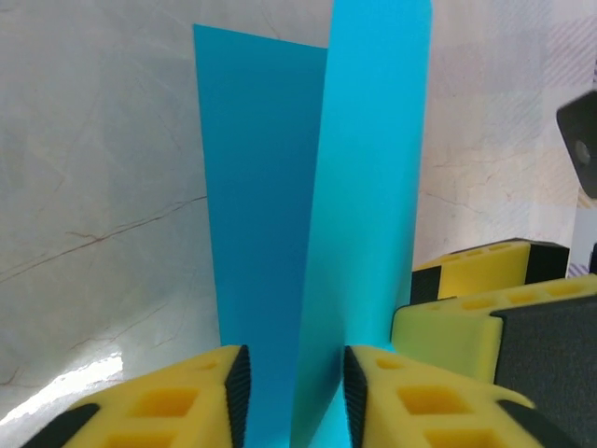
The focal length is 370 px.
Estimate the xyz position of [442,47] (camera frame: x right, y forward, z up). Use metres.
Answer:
(0.083, 0.202, 0.099)

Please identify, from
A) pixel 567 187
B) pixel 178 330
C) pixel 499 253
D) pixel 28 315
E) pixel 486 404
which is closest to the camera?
pixel 486 404

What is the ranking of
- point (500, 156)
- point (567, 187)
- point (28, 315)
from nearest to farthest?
point (28, 315), point (500, 156), point (567, 187)

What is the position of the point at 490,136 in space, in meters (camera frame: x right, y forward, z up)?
(0.142, 0.262, 0.064)

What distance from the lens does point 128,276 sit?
0.105 meters

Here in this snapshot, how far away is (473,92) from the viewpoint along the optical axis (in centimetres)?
23.4

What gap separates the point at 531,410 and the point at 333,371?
0.156 feet

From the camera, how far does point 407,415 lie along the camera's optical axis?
5.9cm

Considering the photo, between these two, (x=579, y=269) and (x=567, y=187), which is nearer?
(x=567, y=187)

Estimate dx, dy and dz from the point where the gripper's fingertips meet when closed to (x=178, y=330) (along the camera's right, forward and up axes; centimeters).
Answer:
(-3.8, 2.5, 0.1)

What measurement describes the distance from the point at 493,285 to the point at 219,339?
0.126m

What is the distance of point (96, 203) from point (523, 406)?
0.342ft

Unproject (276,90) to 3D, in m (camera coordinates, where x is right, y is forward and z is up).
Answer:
(-0.006, 0.130, 0.048)

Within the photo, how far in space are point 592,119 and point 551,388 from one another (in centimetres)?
10.6

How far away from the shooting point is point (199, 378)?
7.2 cm

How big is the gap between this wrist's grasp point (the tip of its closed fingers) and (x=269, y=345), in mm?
52

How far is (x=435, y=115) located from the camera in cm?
20.6

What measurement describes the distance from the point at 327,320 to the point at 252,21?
0.098 m

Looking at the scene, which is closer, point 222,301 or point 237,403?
point 237,403

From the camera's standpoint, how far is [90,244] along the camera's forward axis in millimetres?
97

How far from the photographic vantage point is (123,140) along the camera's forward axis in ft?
0.324

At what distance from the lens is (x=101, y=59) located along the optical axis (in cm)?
9.2

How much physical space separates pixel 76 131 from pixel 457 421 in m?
0.103

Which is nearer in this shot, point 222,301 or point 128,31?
point 128,31

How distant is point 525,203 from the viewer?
0.338 m

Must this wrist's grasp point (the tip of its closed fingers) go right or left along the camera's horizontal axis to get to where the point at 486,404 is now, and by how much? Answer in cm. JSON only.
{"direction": "right", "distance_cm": 3.2}

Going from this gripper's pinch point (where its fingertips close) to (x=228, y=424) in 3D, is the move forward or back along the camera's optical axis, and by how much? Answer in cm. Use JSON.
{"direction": "back", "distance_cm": 2.5}
